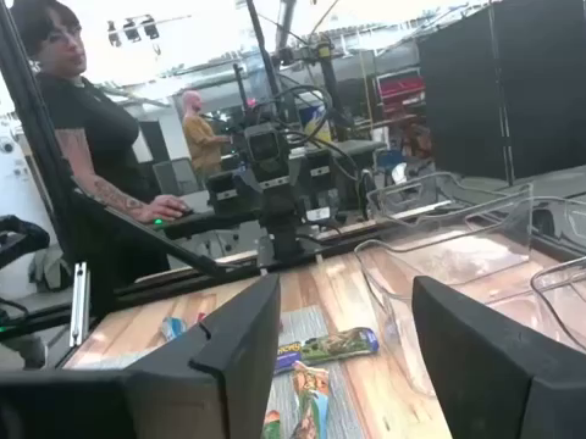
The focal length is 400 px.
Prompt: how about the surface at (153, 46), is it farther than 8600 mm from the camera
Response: no

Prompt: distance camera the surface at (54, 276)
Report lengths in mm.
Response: around 3716 mm

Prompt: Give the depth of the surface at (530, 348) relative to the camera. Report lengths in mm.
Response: around 63 mm

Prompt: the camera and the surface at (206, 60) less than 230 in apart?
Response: yes

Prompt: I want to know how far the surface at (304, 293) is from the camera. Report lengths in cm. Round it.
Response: around 64 cm

